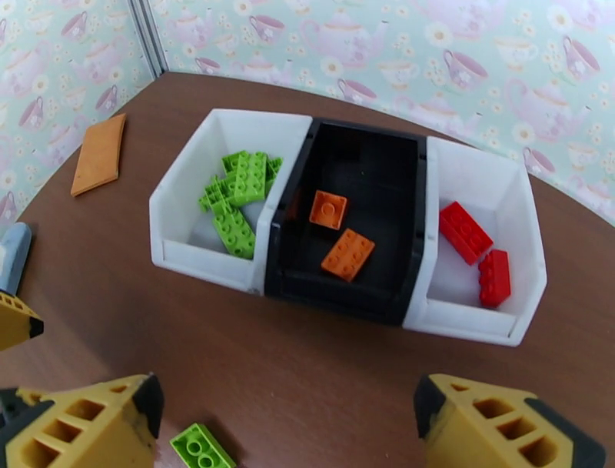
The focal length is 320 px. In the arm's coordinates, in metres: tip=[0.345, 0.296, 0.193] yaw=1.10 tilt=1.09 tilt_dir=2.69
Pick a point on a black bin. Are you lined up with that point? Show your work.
Black bin: pixel (338, 296)
Where the gripper would land if lowered vertically: (309, 420)
Offset right in the picture ≈ 0.026 m
Offset up in the picture ≈ 0.096 m
Picture right, in the arm's axes = (cos(yaw), sin(yaw)) = (cos(1.10), sin(1.10)) = (0.454, 0.891)
Picture up, in the arm's axes = (-sin(yaw), cos(yaw)) = (-0.891, 0.454)
Move = offset right · picture right + offset up · picture up = 0.026 · (0.454, 0.891) + 0.096 · (-0.891, 0.454) = (-0.074, 0.067) m
Goal = tip + move = (0.345, 0.296) + (-0.074, 0.067) = (0.271, 0.363) m
Length of the move = √((-0.074)² + 0.067²) = 0.100 m
Lined up (within 0.02 m)? 0.100 ≥ 0.02, so no
